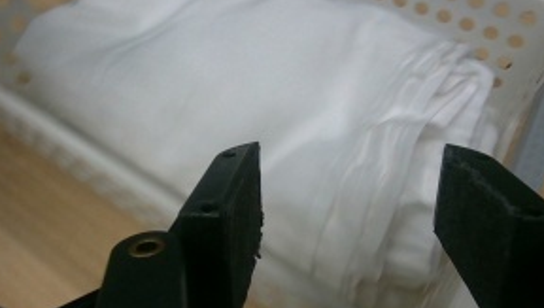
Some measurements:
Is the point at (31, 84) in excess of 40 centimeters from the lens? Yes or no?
no
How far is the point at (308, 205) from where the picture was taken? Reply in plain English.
Its depth is about 16.6 centimeters.
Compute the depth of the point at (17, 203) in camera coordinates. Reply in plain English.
Estimated at 24.4 centimeters.
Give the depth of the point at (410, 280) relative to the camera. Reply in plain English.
That's 15.1 centimeters.
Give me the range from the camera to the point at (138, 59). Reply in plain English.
That's 20.5 centimeters.
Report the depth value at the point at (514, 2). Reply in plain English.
The depth is 21.7 centimeters.
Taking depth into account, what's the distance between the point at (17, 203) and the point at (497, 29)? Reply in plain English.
roughly 29.4 centimeters
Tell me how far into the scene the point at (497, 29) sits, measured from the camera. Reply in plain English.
23.1 centimeters or so.
